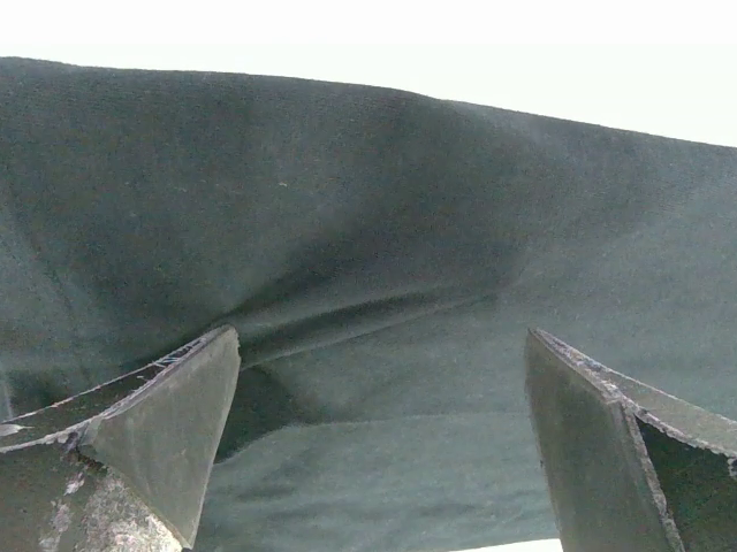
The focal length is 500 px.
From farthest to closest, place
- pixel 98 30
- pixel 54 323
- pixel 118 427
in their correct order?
pixel 54 323, pixel 98 30, pixel 118 427

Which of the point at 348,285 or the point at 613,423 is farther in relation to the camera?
the point at 348,285

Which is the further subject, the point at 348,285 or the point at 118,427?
the point at 348,285

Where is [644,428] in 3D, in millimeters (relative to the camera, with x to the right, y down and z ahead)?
(46, 25, 80)

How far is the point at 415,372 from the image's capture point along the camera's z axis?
176 millimetres

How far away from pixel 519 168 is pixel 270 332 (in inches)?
3.42

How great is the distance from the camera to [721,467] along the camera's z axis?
6.2 cm

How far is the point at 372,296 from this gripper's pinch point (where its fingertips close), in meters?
0.013

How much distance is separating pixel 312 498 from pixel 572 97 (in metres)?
0.179

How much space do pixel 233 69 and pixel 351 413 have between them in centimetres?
12.0

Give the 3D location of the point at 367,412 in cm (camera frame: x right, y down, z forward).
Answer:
(0.0, 5.0, 18.2)

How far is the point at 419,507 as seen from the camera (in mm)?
233

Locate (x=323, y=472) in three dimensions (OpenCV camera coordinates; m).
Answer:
(-0.018, 0.078, 0.198)

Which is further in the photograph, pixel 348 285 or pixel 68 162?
pixel 348 285

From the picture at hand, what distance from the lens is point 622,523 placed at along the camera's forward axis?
3.42 inches

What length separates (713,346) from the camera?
20.7 centimetres

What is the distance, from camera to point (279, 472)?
19.0cm

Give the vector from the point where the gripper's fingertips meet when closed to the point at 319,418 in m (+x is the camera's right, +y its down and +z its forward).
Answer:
(-0.020, 0.031, 0.027)

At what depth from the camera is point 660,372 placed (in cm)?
20.9

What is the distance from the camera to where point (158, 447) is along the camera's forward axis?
9.6cm

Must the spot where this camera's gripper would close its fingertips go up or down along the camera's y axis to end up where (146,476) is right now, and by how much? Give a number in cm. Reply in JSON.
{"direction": "down", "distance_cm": 1.8}

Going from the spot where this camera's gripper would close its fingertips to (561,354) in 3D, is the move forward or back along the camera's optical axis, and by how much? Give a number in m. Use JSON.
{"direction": "back", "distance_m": 0.031}

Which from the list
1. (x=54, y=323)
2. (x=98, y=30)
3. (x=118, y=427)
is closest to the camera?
(x=118, y=427)

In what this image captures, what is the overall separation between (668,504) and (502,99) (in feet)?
0.328

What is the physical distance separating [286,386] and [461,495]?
4.67 inches

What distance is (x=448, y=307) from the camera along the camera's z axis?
0.162 meters

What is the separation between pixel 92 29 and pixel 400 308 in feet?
0.346
